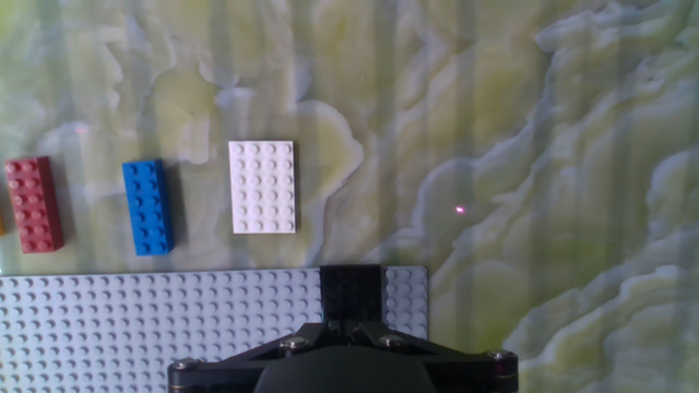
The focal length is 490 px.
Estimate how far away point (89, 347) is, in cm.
26.8
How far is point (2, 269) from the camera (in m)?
0.260
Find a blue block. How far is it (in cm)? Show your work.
Pixel: (144, 174)
Edge pixels: (142, 161), (156, 254)
Size in pixels = sqrt((156 - 142)^2 + (254 - 161)^2) = 94 px
Actual size: about 4.7 cm
Distance = focal length * actual size / size in pixels = 490 * 4.7 / 94 = 24.5 cm
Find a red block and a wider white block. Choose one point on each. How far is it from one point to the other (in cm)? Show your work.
Red block: pixel (30, 179), depth: about 24.1 cm
Wider white block: pixel (263, 180), depth: about 25.0 cm
Difference in the image plane: about 11.2 cm
Depth difference = 25.0 - 24.1 = 0.9 cm
Total distance = sqrt(difference in the image plane^2 + depth difference^2) = sqrt(11.2^2 + 0.9^2) = 11.2 cm
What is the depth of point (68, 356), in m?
0.268
